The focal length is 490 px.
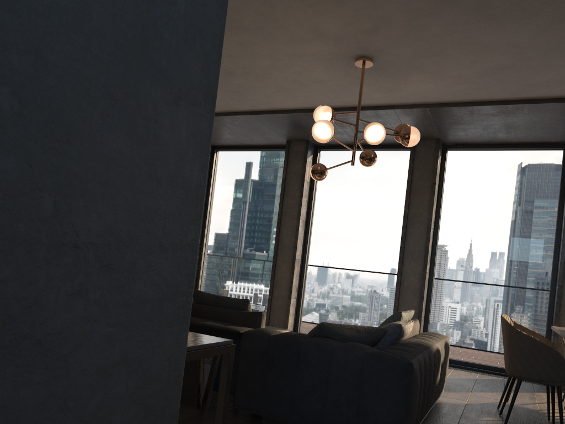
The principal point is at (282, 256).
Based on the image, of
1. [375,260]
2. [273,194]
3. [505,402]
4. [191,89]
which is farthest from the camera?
[273,194]

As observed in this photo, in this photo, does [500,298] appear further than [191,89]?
Yes

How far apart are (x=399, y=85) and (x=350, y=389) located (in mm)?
3484

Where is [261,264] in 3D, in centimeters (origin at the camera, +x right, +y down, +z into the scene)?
(-34, 13, 787)

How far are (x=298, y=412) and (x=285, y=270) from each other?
4454 mm

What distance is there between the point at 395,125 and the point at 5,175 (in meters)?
6.16

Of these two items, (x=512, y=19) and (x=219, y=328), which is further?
(x=512, y=19)

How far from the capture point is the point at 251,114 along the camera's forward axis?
6.46 m

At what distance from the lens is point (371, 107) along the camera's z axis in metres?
5.76

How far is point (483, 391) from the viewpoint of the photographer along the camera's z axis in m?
5.03

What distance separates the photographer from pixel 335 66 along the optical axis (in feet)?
15.7

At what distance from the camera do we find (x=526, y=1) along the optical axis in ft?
11.1

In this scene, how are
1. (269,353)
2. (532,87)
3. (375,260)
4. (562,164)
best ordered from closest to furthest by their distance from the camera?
(269,353)
(532,87)
(562,164)
(375,260)

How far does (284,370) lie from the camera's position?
3053 millimetres

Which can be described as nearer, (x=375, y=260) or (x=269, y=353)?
(x=269, y=353)

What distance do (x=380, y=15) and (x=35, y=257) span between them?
12.8ft

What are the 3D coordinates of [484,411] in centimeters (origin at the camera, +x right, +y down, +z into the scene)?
(174, 133, 420)

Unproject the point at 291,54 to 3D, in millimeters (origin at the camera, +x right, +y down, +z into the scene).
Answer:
(82, -1924, 4648)

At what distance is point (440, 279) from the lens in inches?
263

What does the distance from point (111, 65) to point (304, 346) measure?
2.57 meters

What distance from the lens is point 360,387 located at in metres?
2.86

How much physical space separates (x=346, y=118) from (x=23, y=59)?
5.97 m

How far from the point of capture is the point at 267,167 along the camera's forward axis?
796 centimetres
